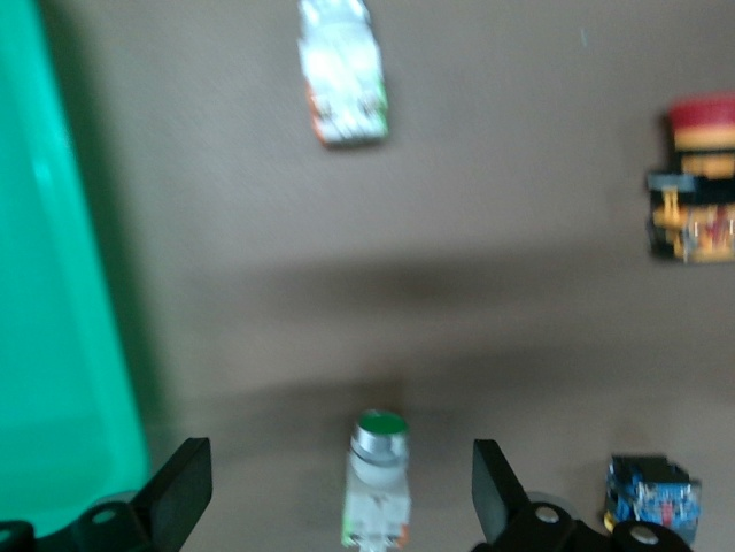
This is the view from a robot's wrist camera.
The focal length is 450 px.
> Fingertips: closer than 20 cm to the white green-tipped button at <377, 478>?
Yes
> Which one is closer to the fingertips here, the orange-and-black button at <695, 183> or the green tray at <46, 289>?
green tray
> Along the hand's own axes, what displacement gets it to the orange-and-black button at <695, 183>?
16.1 cm right / 10.4 cm up / 5.1 cm forward
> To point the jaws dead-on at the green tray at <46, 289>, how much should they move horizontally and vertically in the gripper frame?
15.1 cm left / 5.3 cm up
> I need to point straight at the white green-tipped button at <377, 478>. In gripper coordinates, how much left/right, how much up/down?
1.3 cm right / 4.0 cm down
